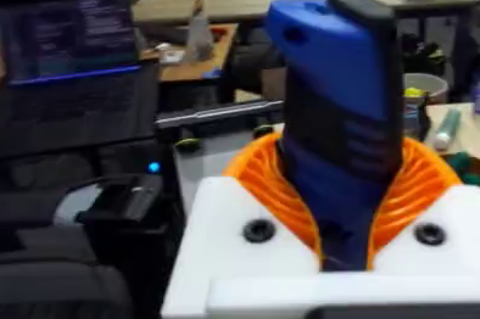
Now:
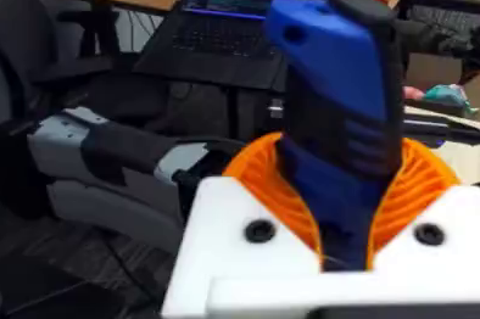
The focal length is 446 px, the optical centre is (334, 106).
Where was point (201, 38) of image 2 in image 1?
[43, 107]
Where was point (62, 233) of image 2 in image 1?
out of view
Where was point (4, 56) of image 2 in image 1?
out of view
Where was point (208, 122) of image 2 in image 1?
hidden
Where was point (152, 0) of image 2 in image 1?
out of view
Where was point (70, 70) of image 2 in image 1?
out of view
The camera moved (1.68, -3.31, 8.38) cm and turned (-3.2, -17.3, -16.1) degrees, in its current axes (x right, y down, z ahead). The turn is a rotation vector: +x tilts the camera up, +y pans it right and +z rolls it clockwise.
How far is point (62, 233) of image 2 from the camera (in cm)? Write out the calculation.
In image 1: out of view, so can't triangulate
Depth by eye ≈ 163.0 cm
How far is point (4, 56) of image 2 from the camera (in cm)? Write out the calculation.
In image 1: out of view, so can't triangulate
Depth by eye ≈ 138.2 cm
